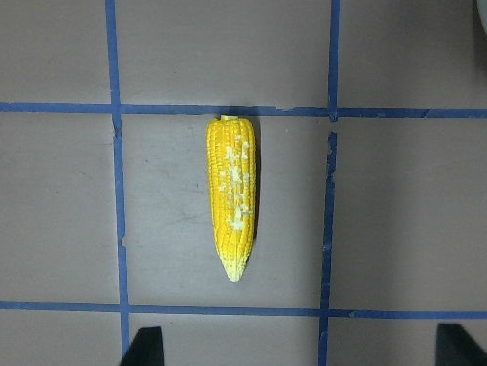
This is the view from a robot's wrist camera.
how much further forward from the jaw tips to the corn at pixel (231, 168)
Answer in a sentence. To be level with the corn at pixel (231, 168), the gripper must still advance 11.7in.
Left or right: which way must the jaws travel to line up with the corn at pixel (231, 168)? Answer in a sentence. To reach the corn at pixel (231, 168), the hand has to go left.
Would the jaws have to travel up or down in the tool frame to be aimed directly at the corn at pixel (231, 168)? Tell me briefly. Go up.
